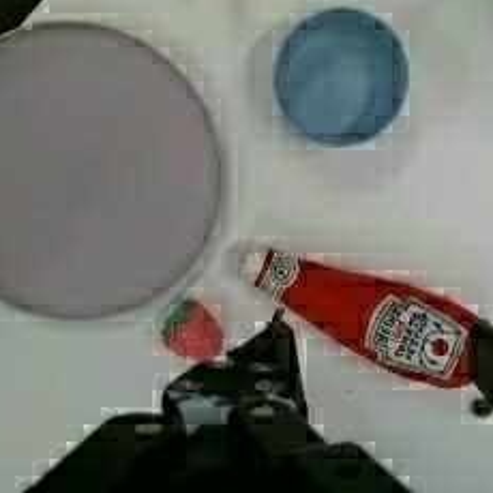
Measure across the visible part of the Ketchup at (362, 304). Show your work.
Real size ≈ 5.9 cm
Endpoints: (348, 345), (372, 277)
Size in the image = sqrt((372 - 348)^2 + (345 - 277)^2) = 72 px
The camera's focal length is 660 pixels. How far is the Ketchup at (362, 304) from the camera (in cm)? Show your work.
Distance from the camera = focal length * real size / size in the image = 660 * 5.9 / 72 = 54.1 cm
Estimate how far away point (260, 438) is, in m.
0.10
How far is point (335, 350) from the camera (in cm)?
58.1
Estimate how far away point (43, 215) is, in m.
0.55
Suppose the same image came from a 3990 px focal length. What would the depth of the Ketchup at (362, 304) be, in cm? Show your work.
Distance from the camera = focal length * real size / size in the image = 3990 * 5.9 / 72 = 327.0 cm
